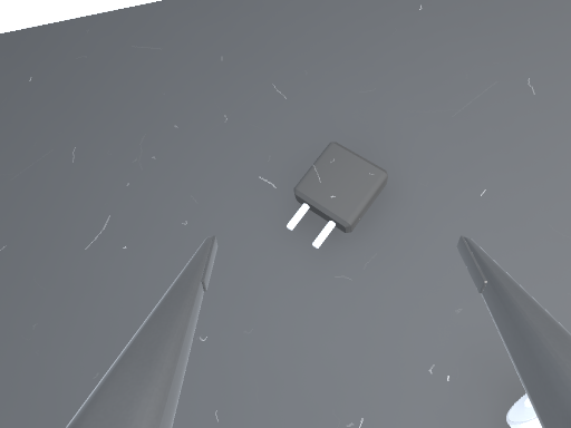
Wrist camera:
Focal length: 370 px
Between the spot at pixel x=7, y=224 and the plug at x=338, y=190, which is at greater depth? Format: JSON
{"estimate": "spot at pixel x=7, y=224"}

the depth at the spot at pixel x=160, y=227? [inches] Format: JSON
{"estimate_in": 9.6}

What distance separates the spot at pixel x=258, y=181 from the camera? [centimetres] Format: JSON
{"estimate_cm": 24.4}

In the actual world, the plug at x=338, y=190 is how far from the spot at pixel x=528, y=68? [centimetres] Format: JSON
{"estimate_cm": 14.9}

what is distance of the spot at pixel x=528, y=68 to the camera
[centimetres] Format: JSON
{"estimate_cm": 23.9}

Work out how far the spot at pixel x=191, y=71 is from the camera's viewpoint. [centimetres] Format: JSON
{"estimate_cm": 28.6}

